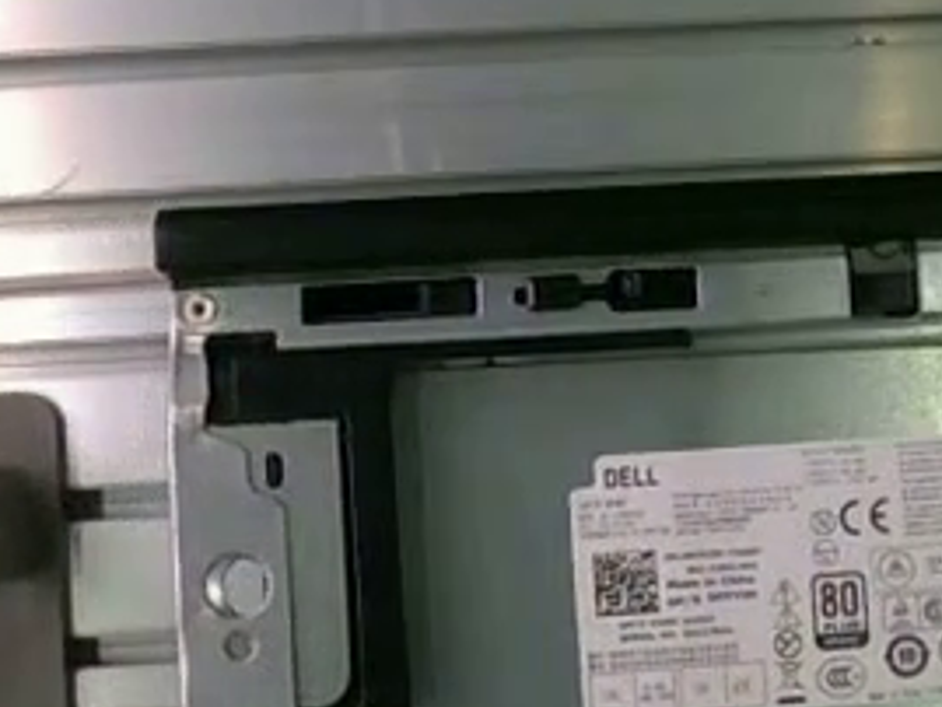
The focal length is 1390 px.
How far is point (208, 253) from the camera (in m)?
0.207
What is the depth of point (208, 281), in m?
0.210
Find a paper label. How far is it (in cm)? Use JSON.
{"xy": [828, 572], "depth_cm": 22.1}
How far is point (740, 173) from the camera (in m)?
0.382
